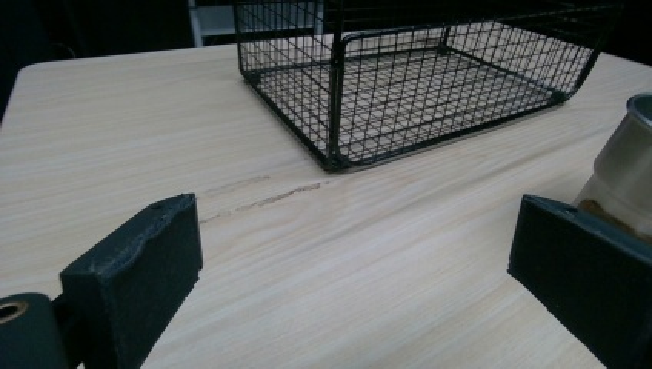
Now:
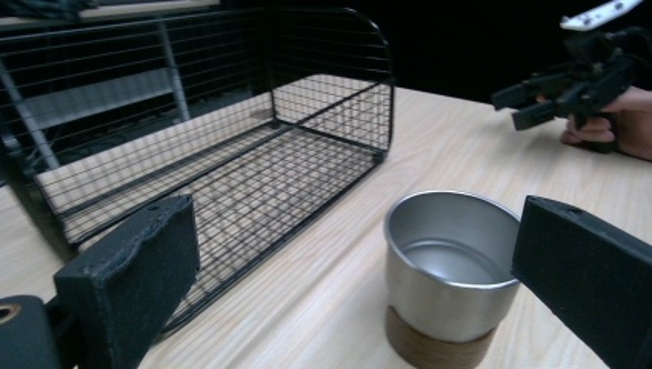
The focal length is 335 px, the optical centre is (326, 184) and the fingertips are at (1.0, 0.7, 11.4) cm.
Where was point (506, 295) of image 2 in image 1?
out of view
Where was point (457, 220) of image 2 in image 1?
out of view
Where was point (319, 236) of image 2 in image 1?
[490, 143]
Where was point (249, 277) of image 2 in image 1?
[423, 154]
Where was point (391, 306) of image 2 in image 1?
[590, 200]
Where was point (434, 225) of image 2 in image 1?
out of view
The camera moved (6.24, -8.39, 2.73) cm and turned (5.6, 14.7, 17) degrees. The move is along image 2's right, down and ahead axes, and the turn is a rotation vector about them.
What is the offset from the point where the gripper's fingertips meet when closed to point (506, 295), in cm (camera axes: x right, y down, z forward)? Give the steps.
Same point in image 1: out of view, so can't triangulate
Depth ≈ 15.5 cm
Right of the camera = (x - centre x) * depth / focal length = (506 - 326) * 15.5 / 335 = 8.3 cm
Down from the camera = (y - centre y) * depth / focal length = (295 - 184) * 15.5 / 335 = 5.1 cm
From the fingertips = (right, down, depth) - fingertips = (8.3, 5.1, 15.5) - (1.0, 0.7, 11.4) = (7.3, 4.4, 4.1) cm
Between the fingers? no
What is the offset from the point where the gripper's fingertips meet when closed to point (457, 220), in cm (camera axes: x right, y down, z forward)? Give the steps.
Same point in image 1: out of view, so can't triangulate
Depth ≈ 22.2 cm
Right of the camera = (x - centre x) * depth / focal length = (457 - 326) * 22.2 / 335 = 8.7 cm
Down from the camera = (y - centre y) * depth / focal length = (220 - 184) * 22.2 / 335 = 2.4 cm
From the fingertips = (right, down, depth) - fingertips = (8.7, 2.4, 22.2) - (1.0, 0.7, 11.4) = (7.7, 1.7, 10.8) cm
Between the fingers? no
